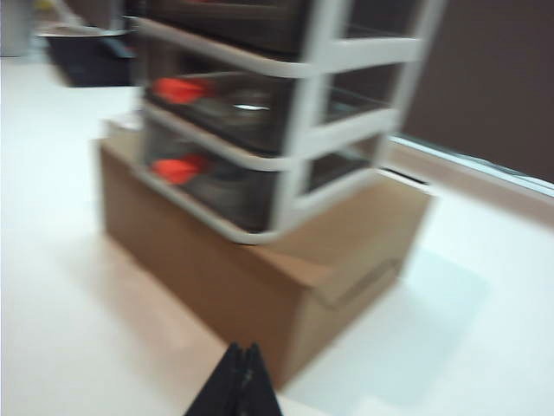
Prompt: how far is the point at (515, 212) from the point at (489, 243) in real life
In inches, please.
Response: Around 4.2 inches.

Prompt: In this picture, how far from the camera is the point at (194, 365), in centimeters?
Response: Around 26.1 centimeters.

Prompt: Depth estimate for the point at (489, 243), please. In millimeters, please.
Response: Around 444 millimeters.

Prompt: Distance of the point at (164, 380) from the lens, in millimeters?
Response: Around 250 millimeters.

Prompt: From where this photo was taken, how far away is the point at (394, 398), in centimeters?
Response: Around 26.1 centimeters.

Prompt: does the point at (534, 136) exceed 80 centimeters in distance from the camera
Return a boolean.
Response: False

